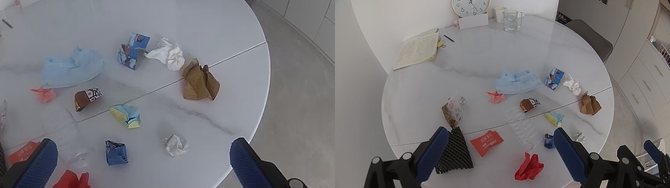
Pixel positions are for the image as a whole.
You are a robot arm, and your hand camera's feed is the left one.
Query: the grey paper ball seen at <175, 145>, width
[mm]
Result: 37
Query: Camera distance of the small blue foil wrapper seen at <117, 152> in mm?
Result: 326
